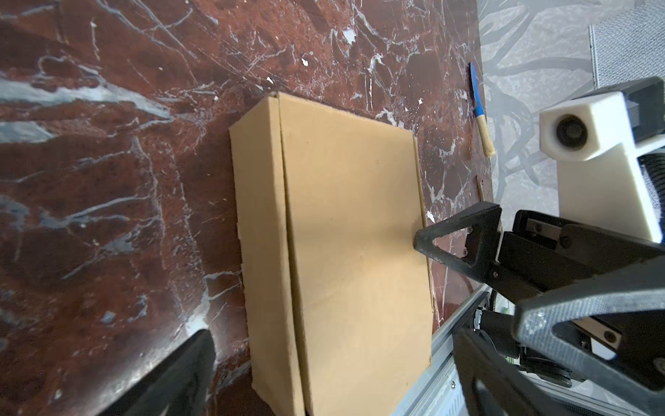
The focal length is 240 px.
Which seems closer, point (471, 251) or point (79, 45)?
point (79, 45)

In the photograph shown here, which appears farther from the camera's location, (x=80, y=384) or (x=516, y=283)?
(x=516, y=283)

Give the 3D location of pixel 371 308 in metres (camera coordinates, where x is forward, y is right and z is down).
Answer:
(0.159, 0.025, 0.061)

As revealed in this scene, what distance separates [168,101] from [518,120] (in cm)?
79.2

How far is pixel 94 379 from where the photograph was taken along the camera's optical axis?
0.107m

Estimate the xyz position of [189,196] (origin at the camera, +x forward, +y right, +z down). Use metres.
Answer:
(0.136, -0.079, -0.006)

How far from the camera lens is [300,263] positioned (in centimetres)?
12.0

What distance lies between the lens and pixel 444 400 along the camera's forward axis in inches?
13.55

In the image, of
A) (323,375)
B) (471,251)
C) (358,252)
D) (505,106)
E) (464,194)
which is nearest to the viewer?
(323,375)

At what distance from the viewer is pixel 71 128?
10.5 cm

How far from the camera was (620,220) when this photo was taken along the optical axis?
0.146 meters

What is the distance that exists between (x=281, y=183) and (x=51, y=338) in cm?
10.7

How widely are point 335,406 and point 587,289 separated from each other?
131 millimetres

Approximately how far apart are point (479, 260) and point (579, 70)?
658 millimetres

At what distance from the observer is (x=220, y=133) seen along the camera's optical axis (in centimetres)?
15.0

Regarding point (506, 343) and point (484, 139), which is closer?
point (506, 343)

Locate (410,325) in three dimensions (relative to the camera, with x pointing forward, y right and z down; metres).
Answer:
(0.194, 0.061, 0.087)

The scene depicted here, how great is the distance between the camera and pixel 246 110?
16.2cm

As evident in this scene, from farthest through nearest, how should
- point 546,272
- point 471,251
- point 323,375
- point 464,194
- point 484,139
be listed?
point 484,139
point 464,194
point 471,251
point 546,272
point 323,375

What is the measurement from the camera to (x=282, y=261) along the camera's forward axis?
0.383ft

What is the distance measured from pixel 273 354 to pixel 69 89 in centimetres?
14.6

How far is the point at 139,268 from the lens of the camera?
11.9 centimetres

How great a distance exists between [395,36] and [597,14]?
23.22 inches
